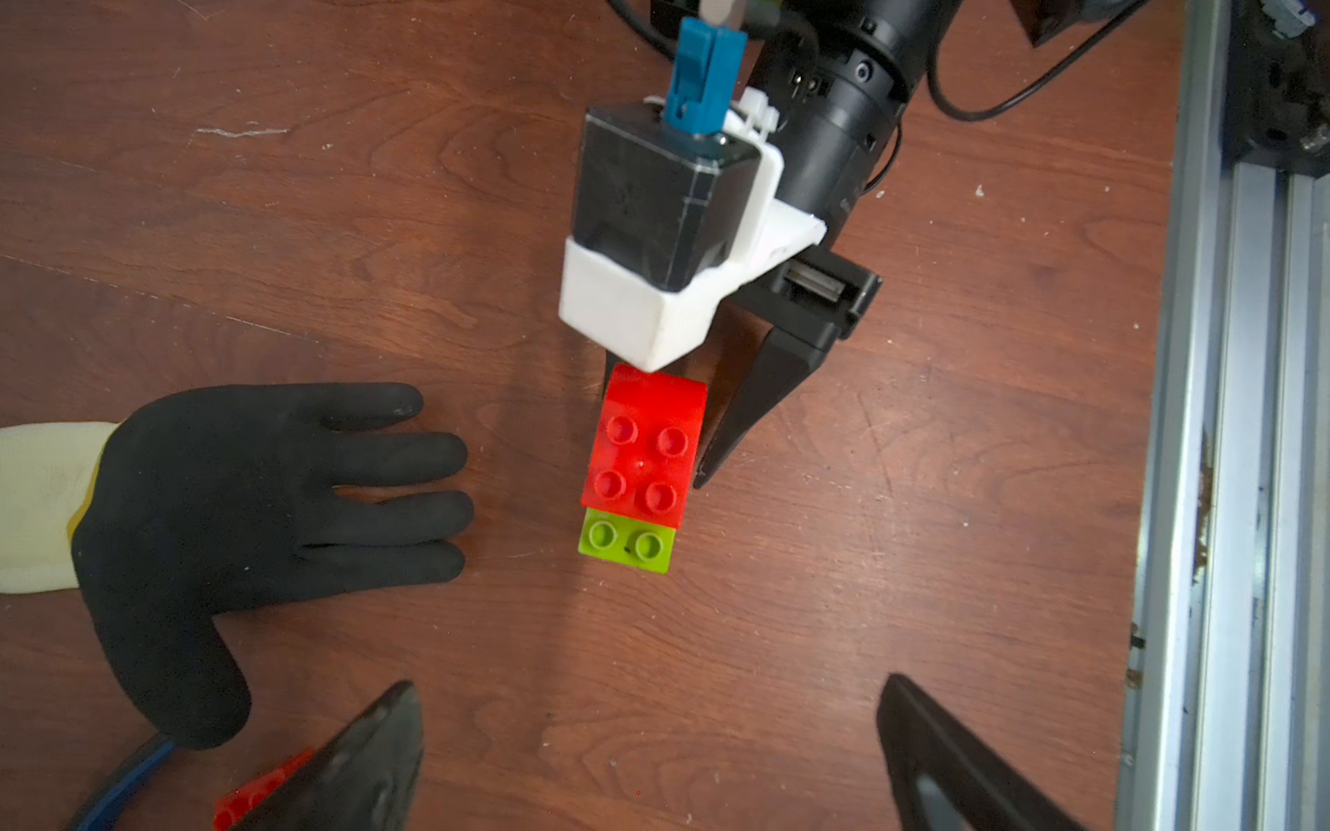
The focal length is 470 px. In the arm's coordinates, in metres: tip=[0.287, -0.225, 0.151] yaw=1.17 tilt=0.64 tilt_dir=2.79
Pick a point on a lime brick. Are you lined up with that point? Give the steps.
Lime brick: pixel (625, 543)
Spot straight below the gripper: (666, 582)
Error right in the picture ≈ -0.014 m
Error up in the picture ≈ 0.022 m
Picture right, in the arm's axes = (cos(yaw), sin(yaw)) = (cos(1.17), sin(1.17)) = (0.390, 0.921)
Picture up, in the arm's axes = (-sin(yaw), cos(yaw)) = (-0.921, 0.390)
Move = error right * picture right + error up * picture up = -0.014 * (0.390, 0.921) + 0.022 * (-0.921, 0.390) = (-0.026, -0.004) m
New position = tip + move = (0.287, -0.225) + (-0.026, -0.004) = (0.261, -0.229) m
Distance to move = sqrt((-0.026)^2 + (-0.004)^2) = 0.026 m
Lined up (within 0.02 m)? 0.026 >= 0.02, so no
